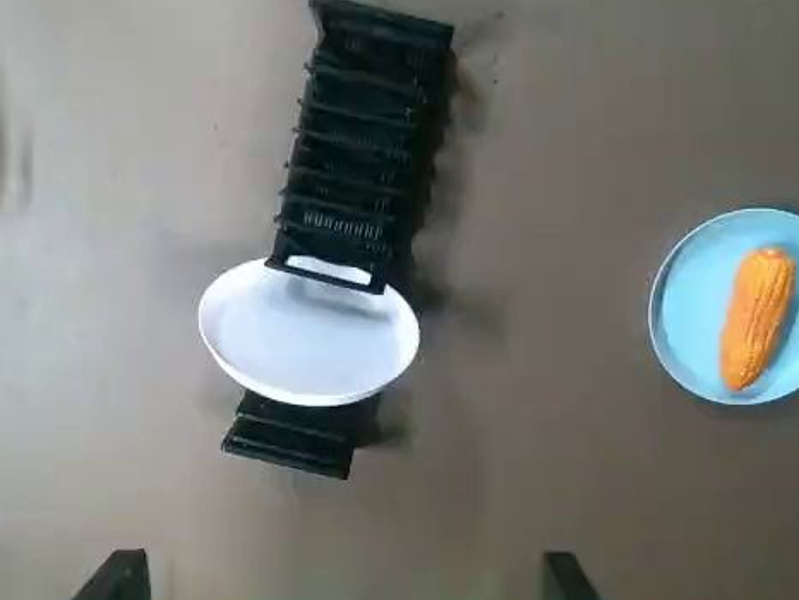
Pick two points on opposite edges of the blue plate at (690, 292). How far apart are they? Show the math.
Actual span ≈ 18.4 cm
Edge pixels: (751, 210), (751, 403)
Span in the image = 403 − 210 = 193 px
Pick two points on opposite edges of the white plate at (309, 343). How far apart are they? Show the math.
Actual span ≈ 17.6 cm
Edge pixels: (199, 315), (410, 360)
Span in the image = √((410 − 199)² + (360 − 315)²) = 216 px
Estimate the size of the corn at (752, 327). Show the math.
Actual span ≈ 13.2 cm
Edge pixels: (737, 389), (772, 248)
Span in the image = √((772 − 737)² + (389 − 248)²) = 145 px
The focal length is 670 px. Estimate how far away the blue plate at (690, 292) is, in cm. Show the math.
Depth = focal length × actual span ÷ span in the image = 670 × 18.4 ÷ 193 = 63.9 cm
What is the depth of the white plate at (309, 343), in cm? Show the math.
Depth = focal length × actual span ÷ span in the image = 670 × 17.6 ÷ 216 = 54.6 cm
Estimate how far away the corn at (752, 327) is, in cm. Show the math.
Depth = focal length × actual span ÷ span in the image = 670 × 13.2 ÷ 145 = 61.0 cm
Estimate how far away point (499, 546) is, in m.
0.690
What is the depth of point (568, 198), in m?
0.616
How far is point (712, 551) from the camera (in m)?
0.679
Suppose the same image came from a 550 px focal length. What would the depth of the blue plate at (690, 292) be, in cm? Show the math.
Depth = focal length × actual span ÷ span in the image = 550 × 18.4 ÷ 193 = 52.4 cm
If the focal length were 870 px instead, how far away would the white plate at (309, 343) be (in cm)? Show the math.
Depth = focal length × actual span ÷ span in the image = 870 × 17.6 ÷ 216 = 70.9 cm
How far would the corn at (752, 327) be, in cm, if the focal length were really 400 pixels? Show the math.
Depth = focal length × actual span ÷ span in the image = 400 × 13.2 ÷ 145 = 36.4 cm
